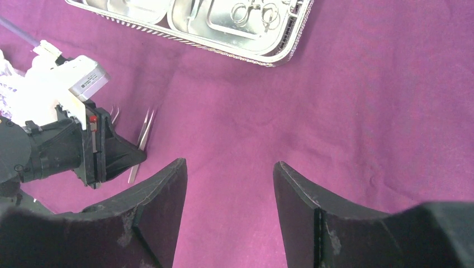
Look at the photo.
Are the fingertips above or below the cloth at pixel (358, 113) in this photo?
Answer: below
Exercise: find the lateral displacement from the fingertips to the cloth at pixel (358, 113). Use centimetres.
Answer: right 16 centimetres
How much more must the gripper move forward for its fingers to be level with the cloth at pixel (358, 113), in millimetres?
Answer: 135 millimetres
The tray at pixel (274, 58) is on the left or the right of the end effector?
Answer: right
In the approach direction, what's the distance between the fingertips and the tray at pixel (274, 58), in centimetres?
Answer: 16 centimetres
